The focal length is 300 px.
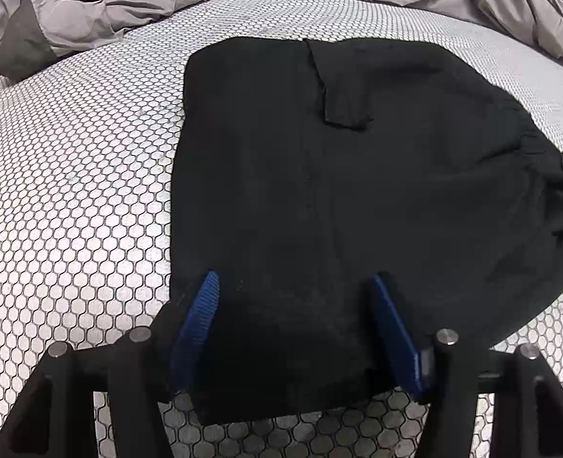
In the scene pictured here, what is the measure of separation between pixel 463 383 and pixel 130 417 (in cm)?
7.7

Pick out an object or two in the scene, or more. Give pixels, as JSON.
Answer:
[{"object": "honeycomb-patterned mattress", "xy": [34, 209]}, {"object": "black pants", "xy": [327, 185]}]

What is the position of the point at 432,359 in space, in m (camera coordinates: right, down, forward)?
(0.042, 0.038, 0.073)

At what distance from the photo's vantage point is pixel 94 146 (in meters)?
0.235

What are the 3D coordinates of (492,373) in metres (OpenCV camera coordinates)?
(0.057, 0.042, 0.062)

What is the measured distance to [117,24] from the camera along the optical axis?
13.90 inches

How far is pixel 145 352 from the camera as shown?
0.074 meters

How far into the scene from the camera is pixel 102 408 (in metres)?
0.133

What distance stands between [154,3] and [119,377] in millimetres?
546

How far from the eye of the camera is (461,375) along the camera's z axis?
2.42 inches

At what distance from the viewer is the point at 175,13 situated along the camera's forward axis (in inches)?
16.26

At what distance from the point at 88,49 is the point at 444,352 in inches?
21.43

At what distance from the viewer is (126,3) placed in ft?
1.146

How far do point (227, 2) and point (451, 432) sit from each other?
0.618m

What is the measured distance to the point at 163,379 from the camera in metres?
0.069
